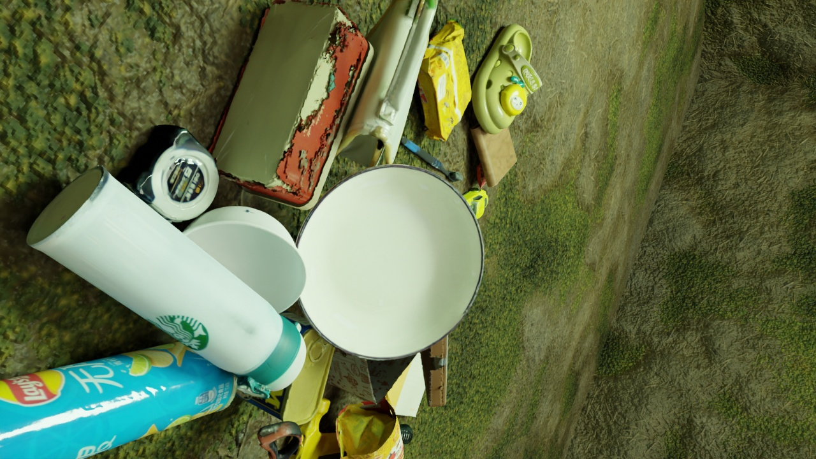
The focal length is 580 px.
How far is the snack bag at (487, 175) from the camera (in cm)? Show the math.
Edge pixels: (476, 171), (507, 171)
Real span parallel to the image plane ≈ 5.2 cm
Apparent span = 507 − 476 = 31 px
Depth = focal length × real span ÷ apparent span = 580 × 5.2 ÷ 31 = 97.3 cm
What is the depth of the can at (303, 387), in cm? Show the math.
Edge pixels: (325, 340), (274, 416)
Real span parallel to the image plane ≈ 9.3 cm
Apparent span = √((325 − 274)² + (416 − 340)²) = 92 px
Depth = focal length × real span ÷ apparent span = 580 × 9.3 ÷ 92 = 58.6 cm
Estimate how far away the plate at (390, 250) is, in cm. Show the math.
Edge pixels: (390, 164), (390, 359)
Real span parallel to the image plane ≈ 19.3 cm
Apparent span = 359 − 164 = 195 px
Depth = focal length × real span ÷ apparent span = 580 × 19.3 ÷ 195 = 57.4 cm
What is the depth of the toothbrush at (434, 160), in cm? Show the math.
Edge pixels: (400, 141), (460, 180)
Real span parallel to the image plane ≈ 10.2 cm
Apparent span = √((460 − 400)² + (180 − 141)²) = 72 px
Depth = focal length × real span ÷ apparent span = 580 × 10.2 ÷ 72 = 82.2 cm
